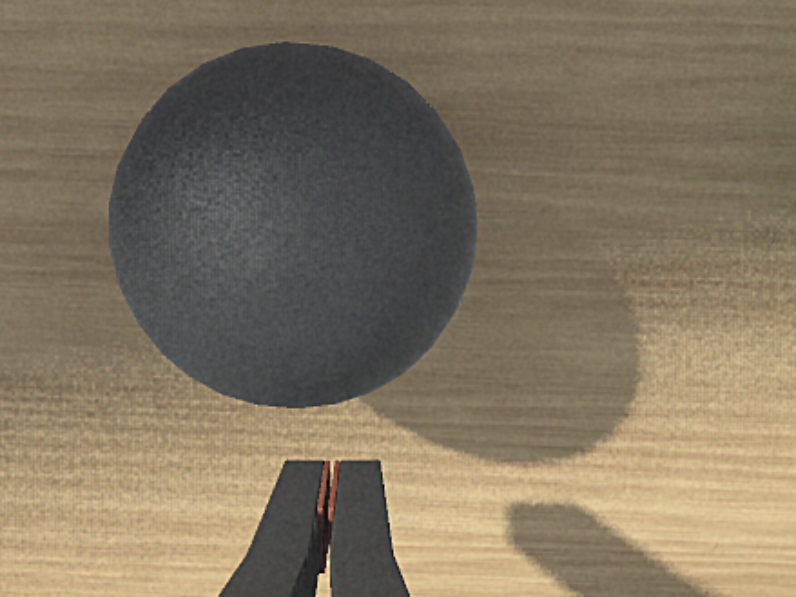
How far off are the gripper fingertips from the ball? I need it in inches. Tell me briefly.
Answer: The ball is located 2.1 inches from the end effector's fingertips.
How far off are the gripper fingertips from the surface at [20, 351]? I need it in inches. Tell me briefly.
Answer: The surface at [20, 351] is located 3.8 inches from the end effector's fingertips.
